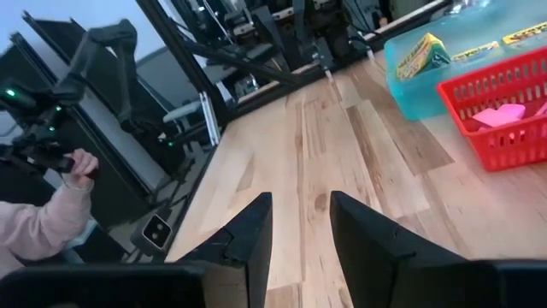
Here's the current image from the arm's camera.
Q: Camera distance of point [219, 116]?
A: Estimated at 0.782 meters.
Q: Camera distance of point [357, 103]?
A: Estimated at 0.501 meters.
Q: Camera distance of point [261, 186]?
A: Estimated at 0.438 meters.
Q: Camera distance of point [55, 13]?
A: Estimated at 1.972 meters.
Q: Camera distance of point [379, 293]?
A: Estimated at 0.066 meters.
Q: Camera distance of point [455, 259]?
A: Estimated at 0.057 meters.
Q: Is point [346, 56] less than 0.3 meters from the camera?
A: no
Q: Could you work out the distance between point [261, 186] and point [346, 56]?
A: Looks like 0.429 meters.
